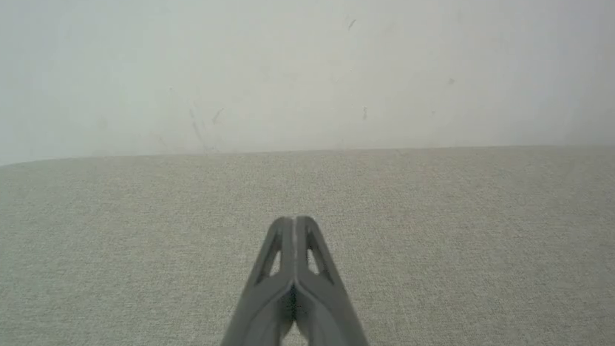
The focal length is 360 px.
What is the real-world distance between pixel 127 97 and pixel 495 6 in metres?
0.542

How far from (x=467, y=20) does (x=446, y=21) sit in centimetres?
3.0

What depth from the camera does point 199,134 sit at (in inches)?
23.15

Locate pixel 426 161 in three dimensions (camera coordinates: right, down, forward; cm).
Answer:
(13.6, -1.3, 41.2)

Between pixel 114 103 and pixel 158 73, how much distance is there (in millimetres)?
90

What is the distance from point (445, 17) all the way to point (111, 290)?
20.03 inches

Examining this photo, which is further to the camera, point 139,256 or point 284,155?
point 284,155

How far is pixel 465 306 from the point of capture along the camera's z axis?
22.5 centimetres

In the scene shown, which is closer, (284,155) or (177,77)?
(284,155)

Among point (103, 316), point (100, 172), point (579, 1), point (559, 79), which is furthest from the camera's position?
point (559, 79)

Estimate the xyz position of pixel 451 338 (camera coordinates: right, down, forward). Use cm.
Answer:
(8.6, 9.8, 20.6)

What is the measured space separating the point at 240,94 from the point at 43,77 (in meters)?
0.293

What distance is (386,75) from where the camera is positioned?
543 mm

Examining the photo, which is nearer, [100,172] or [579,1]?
[100,172]

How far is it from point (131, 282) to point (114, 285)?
12 millimetres

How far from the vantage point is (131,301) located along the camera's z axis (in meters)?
0.234

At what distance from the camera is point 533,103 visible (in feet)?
1.860

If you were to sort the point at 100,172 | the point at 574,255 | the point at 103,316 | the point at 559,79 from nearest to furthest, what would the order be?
the point at 103,316 < the point at 574,255 < the point at 100,172 < the point at 559,79

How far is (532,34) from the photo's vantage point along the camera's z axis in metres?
0.515

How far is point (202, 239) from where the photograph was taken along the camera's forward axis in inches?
11.25

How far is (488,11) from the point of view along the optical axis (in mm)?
499

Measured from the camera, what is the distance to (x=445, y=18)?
1.650 feet

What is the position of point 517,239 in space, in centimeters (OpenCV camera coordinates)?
(16.6, 5.2, 27.8)
